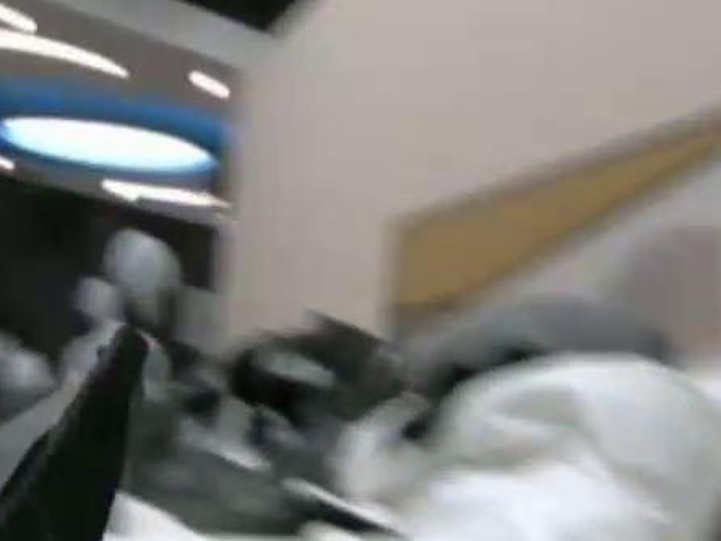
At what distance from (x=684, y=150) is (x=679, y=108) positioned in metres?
0.071

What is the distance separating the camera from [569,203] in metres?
1.759

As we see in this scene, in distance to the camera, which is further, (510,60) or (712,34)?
(510,60)

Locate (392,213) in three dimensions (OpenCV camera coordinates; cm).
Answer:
(10.5, -12.9, 254.8)

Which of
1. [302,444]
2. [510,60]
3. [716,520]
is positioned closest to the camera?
[716,520]

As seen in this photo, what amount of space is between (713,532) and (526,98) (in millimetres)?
1379

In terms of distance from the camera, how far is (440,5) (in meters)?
2.499

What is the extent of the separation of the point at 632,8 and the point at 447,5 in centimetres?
83.5

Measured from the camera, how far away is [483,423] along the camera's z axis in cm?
90.6

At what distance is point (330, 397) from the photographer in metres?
1.532

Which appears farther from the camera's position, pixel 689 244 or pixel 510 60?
pixel 510 60

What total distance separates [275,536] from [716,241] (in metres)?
0.968

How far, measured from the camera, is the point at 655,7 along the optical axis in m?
1.651

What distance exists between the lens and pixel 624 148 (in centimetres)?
164.7

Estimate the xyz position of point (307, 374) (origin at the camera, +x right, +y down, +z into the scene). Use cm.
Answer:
(-10.3, 15.9, 159.1)

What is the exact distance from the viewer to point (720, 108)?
4.748 ft

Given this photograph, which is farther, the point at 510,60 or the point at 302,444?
the point at 510,60

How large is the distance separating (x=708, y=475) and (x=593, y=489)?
0.134m

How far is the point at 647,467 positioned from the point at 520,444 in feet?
0.508

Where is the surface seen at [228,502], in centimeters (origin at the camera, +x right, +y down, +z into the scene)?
(-11.8, 15.7, 70.9)

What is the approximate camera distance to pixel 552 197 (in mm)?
1810

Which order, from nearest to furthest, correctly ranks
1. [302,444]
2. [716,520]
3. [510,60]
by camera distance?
[716,520], [302,444], [510,60]

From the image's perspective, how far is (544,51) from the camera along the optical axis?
1.970 metres
